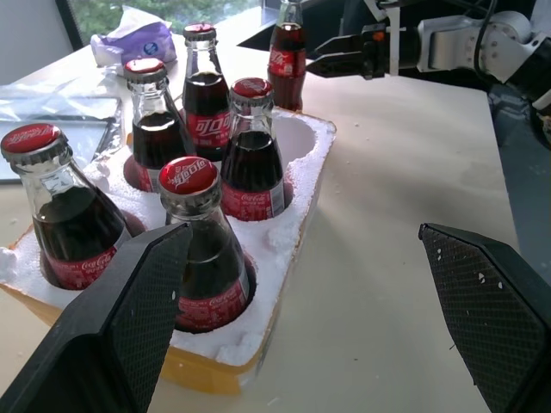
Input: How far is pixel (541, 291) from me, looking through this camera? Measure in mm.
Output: About 63 mm.
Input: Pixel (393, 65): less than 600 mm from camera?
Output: yes
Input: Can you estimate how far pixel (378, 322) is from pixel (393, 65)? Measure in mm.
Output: They're about 284 mm apart.
